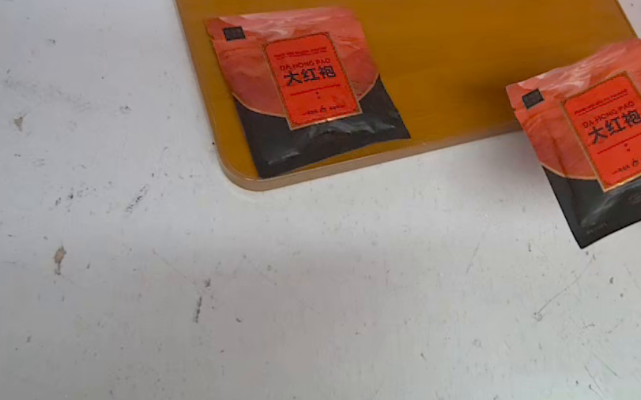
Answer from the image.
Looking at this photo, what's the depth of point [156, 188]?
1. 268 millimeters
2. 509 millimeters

1

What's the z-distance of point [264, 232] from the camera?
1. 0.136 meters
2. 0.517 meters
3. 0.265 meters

3

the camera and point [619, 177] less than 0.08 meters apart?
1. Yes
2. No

2

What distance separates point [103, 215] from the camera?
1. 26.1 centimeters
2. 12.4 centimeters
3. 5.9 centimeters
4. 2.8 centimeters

1

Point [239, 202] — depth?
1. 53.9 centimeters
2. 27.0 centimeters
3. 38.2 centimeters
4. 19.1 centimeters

2

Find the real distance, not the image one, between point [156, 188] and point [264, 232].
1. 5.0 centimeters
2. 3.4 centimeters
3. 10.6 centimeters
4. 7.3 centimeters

1

